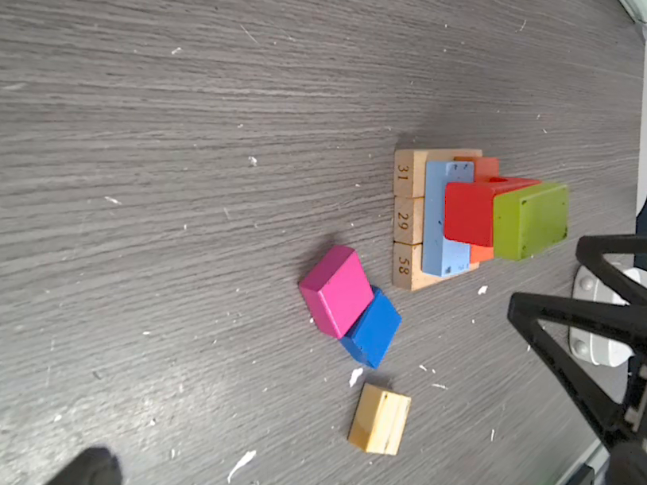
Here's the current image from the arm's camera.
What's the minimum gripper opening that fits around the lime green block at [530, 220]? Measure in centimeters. About 3.3 cm.
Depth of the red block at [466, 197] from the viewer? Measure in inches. About 11.3 in.
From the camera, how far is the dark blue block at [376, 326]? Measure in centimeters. About 27.9 cm.
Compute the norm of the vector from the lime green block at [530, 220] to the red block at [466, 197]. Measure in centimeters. About 3.4 cm.
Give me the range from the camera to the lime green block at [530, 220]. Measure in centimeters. About 27.3 cm.
